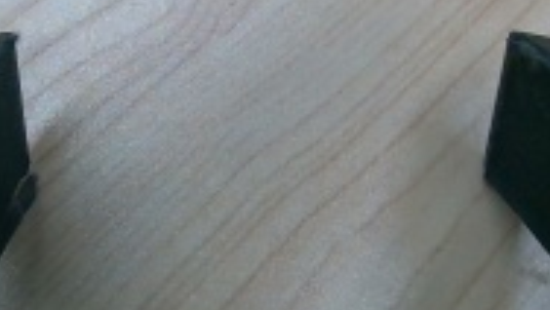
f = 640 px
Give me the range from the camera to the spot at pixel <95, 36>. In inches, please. It's 4.2 inches away.
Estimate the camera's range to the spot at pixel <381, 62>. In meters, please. I'd estimate 0.111 meters.
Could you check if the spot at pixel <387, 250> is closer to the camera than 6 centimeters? no
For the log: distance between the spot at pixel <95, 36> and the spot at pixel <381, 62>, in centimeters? I'd say 5.0 centimeters.
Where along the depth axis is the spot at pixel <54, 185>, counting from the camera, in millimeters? 99 millimeters.
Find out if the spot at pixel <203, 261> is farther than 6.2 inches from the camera no
